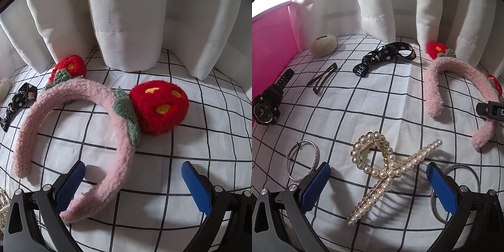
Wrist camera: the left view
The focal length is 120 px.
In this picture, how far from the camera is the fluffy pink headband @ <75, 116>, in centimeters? Maybe 13.8cm.
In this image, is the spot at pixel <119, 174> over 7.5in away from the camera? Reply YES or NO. NO.
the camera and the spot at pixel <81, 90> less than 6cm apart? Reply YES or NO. NO.
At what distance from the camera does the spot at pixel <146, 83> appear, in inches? Around 4.4in.
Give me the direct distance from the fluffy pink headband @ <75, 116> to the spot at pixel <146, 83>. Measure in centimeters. Around 9.2cm.
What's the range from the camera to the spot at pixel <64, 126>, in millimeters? About 133mm.
